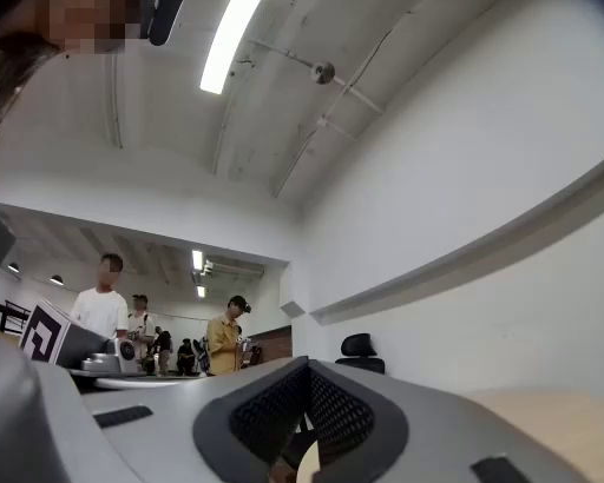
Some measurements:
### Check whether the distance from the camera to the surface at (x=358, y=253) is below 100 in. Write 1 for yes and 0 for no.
1

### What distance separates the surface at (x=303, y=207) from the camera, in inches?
around 106.6 in

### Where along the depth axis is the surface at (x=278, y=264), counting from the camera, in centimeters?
around 225.6 cm

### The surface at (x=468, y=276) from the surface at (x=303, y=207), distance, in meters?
around 2.268 m

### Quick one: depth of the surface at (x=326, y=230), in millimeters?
around 1958 mm

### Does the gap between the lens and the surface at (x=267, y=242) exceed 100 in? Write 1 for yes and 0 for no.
0

